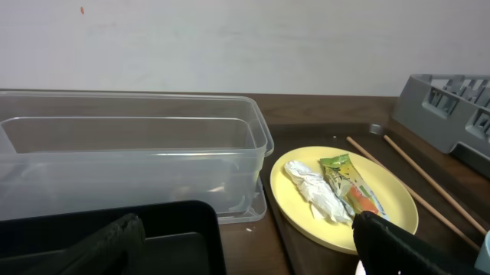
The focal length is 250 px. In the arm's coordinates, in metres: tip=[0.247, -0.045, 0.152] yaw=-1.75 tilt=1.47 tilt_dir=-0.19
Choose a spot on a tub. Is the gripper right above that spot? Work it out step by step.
Tub: at (131, 160)
Spot straight below the gripper: below the image
Gap right in the image ≈ -0.095 m
Gap up in the image ≈ 0.113 m
Image right, in the arm's axes = (cos(yaw), sin(yaw)) = (cos(-1.75), sin(-1.75)) = (-0.178, -0.984)
Image up, in the arm's axes = (-sin(yaw), cos(yaw)) = (0.984, -0.178)
Move = gap right × image right + gap up × image up = -0.095 × (-0.178, -0.984) + 0.113 × (0.984, -0.178) = (0.128, 0.073) m
New position = tip + move = (0.247, -0.045) + (0.128, 0.073) = (0.375, 0.028) m
Length of the move = √(0.128² + 0.073²) = 0.147 m
Lined up (within 0.02 m)? 0.147 ≥ 0.02, so no
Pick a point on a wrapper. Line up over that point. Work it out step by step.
Wrapper: at (348, 183)
Spot straight below the gripper: below the image
Gap right in the image ≈ 0.153 m
Gap up in the image ≈ 0.187 m
Image right, in the arm's axes = (cos(yaw), sin(yaw)) = (cos(-1.75), sin(-1.75)) = (-0.178, -0.984)
Image up, in the arm's axes = (-sin(yaw), cos(yaw)) = (0.984, -0.178)
Move = gap right × image right + gap up × image up = 0.153 × (-0.178, -0.984) + 0.187 × (0.984, -0.178) = (0.157, -0.184) m
New position = tip + move = (0.247, -0.045) + (0.157, -0.184) = (0.404, -0.229) m
Length of the move = √(0.157² + (-0.184)²) = 0.242 m
Lined up before moving (within 0.02 m)? 0.242 ≥ 0.02, so no
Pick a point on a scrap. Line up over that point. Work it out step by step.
Scrap: at (314, 190)
Spot straight below the gripper: below the image
Gap right in the image ≈ 0.098 m
Gap up in the image ≈ 0.163 m
Image right, in the arm's axes = (cos(yaw), sin(yaw)) = (cos(-1.75), sin(-1.75)) = (-0.178, -0.984)
Image up, in the arm's axes = (-sin(yaw), cos(yaw)) = (0.984, -0.178)
Move = gap right × image right + gap up × image up = 0.098 × (-0.178, -0.984) + 0.163 × (0.984, -0.178) = (0.143, -0.125) m
New position = tip + move = (0.247, -0.045) + (0.143, -0.125) = (0.390, -0.170) m
Length of the move = √(0.143² + (-0.125)²) = 0.190 m
Lined up before moving (within 0.02 m)? 0.190 ≥ 0.02, so no
